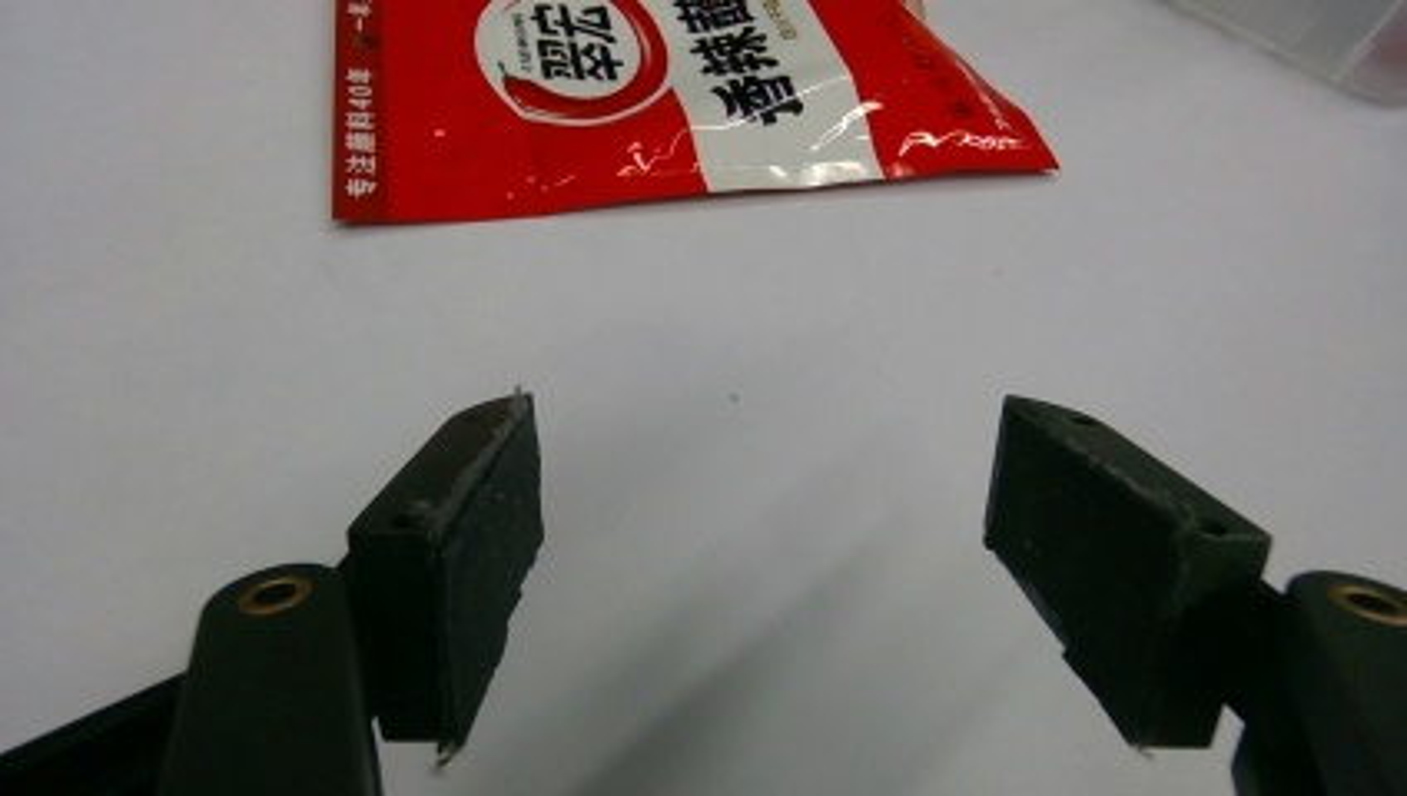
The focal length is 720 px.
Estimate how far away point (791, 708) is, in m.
0.135
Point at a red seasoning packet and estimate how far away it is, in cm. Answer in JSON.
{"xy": [529, 107], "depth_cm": 22.4}
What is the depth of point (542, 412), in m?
0.165
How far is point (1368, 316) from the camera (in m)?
0.224
